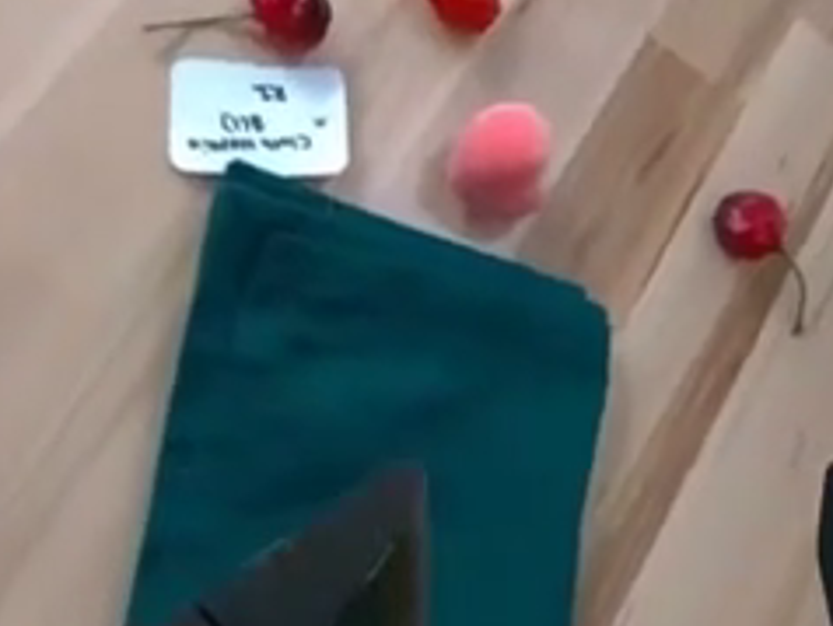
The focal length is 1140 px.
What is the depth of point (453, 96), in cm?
36.0
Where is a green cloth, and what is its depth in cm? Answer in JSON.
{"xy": [383, 347], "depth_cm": 32.3}
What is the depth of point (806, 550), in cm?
38.2
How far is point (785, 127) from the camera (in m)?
0.411
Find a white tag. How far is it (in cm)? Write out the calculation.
Position in the image: (260, 117)
Endpoints: (168, 114), (346, 120)
Size in the image = √((346 − 168)² + (120 − 114)²) = 178 px
True size ≈ 5.1 cm
Depth = focal length × true size / size in the image = 1140 × 5.1 / 178 = 32.7 cm
